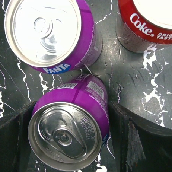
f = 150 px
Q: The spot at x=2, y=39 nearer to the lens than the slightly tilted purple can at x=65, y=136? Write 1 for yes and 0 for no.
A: 0
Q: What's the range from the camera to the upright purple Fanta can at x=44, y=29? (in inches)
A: 3.7 inches
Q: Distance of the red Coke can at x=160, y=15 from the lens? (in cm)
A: 8.2 centimetres
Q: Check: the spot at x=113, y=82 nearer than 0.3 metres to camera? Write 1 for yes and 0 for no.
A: 1
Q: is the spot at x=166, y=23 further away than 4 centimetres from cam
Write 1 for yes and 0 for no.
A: 1
